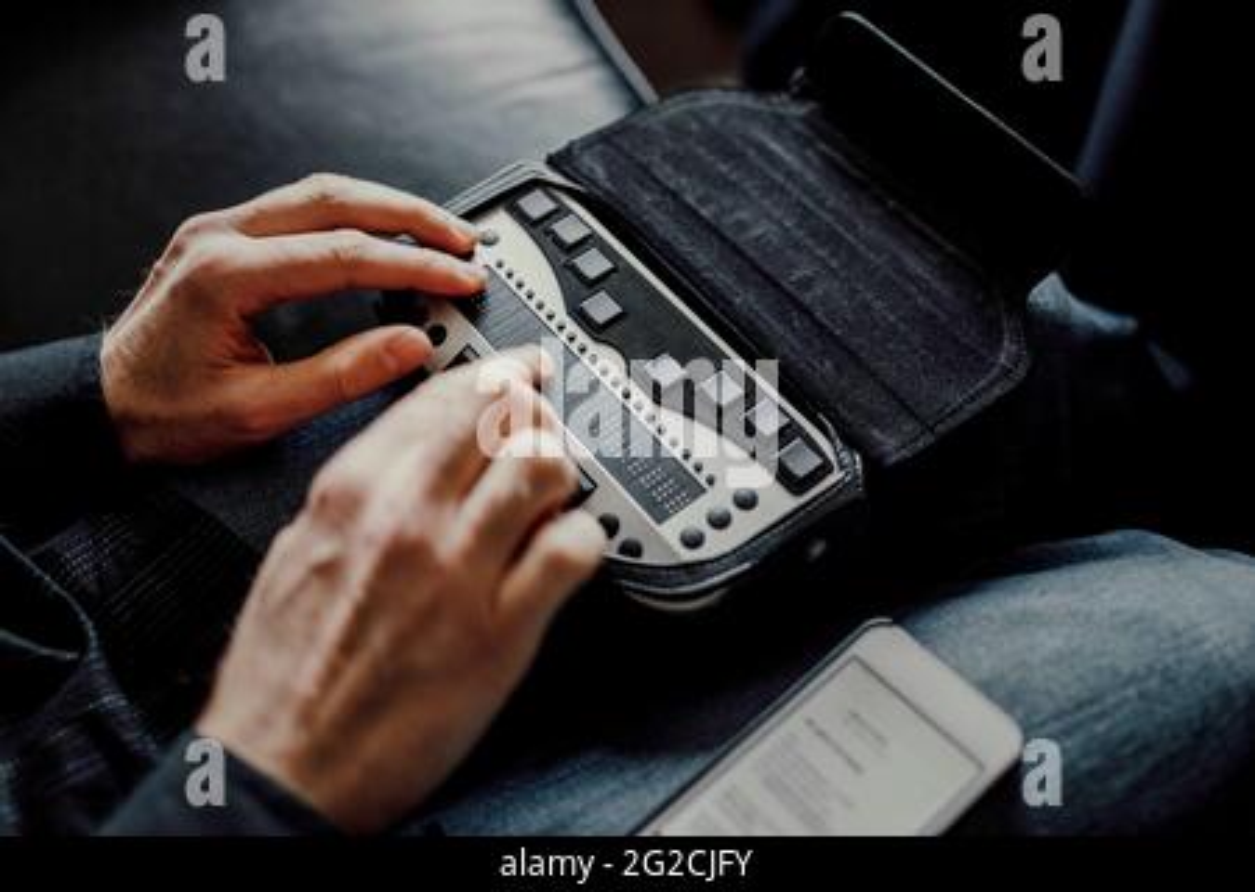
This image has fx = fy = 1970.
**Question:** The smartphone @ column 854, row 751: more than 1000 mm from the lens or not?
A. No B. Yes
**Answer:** A. No

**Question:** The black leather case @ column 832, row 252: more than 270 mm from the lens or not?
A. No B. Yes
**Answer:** B. Yes

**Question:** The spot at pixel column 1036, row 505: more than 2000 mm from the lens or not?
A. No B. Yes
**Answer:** A. No

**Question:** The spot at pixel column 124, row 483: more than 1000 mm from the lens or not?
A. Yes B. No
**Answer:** B. No

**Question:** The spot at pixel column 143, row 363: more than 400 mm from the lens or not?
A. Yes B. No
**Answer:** A. Yes

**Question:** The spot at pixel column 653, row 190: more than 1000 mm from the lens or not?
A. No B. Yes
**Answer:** A. No

